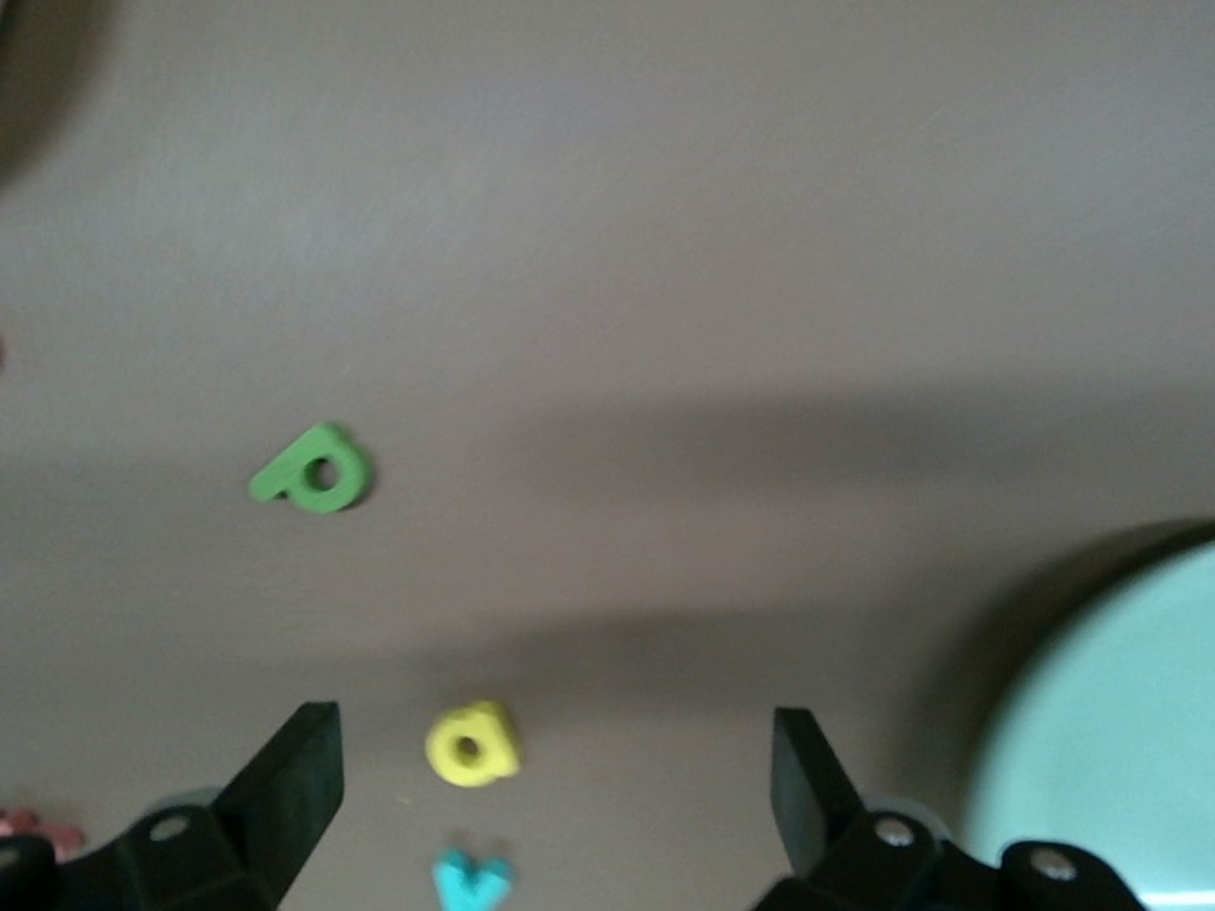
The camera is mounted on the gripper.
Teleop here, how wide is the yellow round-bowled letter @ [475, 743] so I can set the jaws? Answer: 1.2 in
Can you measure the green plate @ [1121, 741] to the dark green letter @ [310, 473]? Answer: 10.6 in
